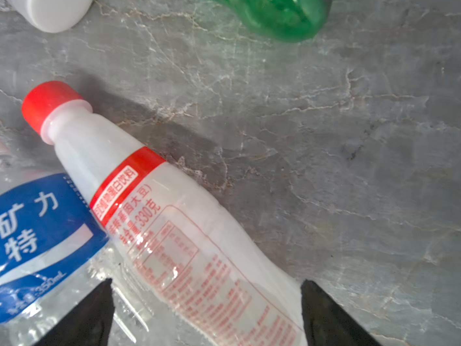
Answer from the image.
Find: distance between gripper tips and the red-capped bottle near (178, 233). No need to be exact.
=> 3 centimeters
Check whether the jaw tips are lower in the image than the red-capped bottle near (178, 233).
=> yes
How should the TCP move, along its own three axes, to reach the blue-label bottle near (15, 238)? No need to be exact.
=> 9 centimeters left, then 2 centimeters up, then 1 centimeter forward
